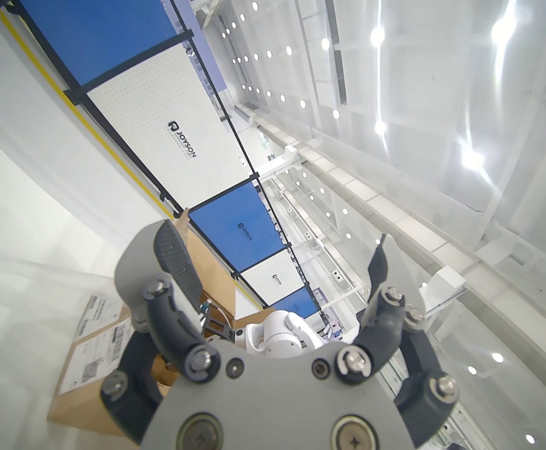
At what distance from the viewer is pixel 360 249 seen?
1160.9cm

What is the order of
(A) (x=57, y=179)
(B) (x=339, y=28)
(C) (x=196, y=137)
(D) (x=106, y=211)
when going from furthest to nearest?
(B) (x=339, y=28)
(C) (x=196, y=137)
(D) (x=106, y=211)
(A) (x=57, y=179)

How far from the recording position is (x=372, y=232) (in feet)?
33.921

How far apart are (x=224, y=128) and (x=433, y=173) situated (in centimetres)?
889.3

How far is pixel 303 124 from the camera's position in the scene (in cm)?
1324.5

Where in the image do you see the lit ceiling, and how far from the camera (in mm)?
(426,85), 6613 mm

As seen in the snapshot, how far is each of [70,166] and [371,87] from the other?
10469 millimetres

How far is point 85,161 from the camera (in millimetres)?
1445

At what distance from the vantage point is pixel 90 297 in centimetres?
37.6

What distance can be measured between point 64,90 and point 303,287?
14.892ft

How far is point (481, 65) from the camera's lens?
4943 mm

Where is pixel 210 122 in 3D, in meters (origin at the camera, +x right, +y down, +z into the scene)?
(-0.723, -1.093, 2.149)

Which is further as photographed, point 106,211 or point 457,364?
point 457,364

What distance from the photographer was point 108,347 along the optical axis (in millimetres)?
271

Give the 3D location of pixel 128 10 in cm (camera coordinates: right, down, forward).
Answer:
(-122.0, -173.8, 146.1)

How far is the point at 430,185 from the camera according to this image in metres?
8.233

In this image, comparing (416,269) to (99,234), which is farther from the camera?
(416,269)

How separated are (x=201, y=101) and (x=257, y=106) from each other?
1616.5 cm
